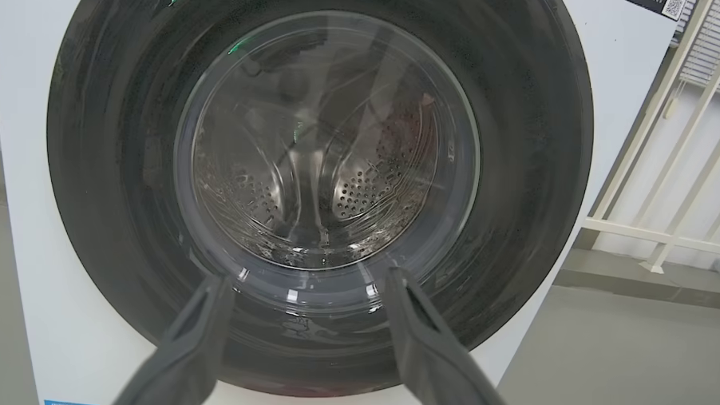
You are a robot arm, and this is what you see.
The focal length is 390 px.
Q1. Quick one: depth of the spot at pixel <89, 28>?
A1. approximately 25.5 centimeters

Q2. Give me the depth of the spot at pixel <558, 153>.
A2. approximately 35.8 centimeters

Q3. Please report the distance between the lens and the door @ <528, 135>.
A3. approximately 35.4 centimeters

